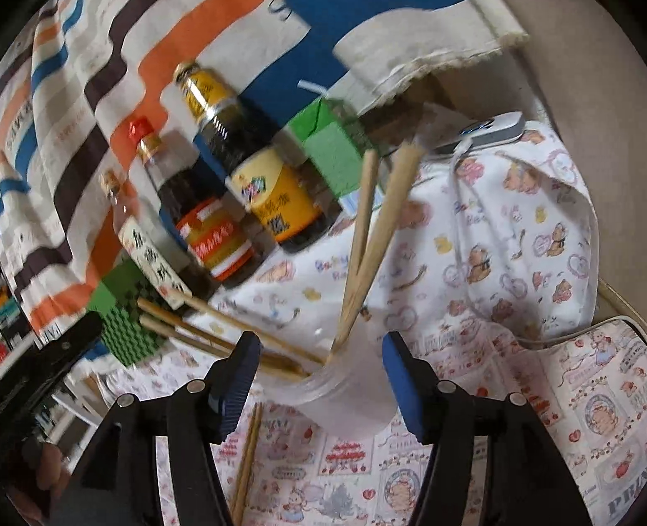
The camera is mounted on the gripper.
**Say the depth of the spot at (295, 214). In centimetres, please. Just the number.**
23.2

**How far away from the viewer does the spot at (239, 67) sit in centimetres? Just the number.**
20.6

**Tell me if the spot at (478, 160) is nearer to the camera than 30 cm.**
Yes.

**Could you figure out which of the spot at (240, 140) and the spot at (127, 259) is farther away?**
spot at (127, 259)

**Estimate how far from the lens the spot at (369, 134) is. In centimetres, please. Just the number.**
29.1

**How far off is the spot at (340, 145) from whoever took this picture in centimetres? Just the number.**
19.4

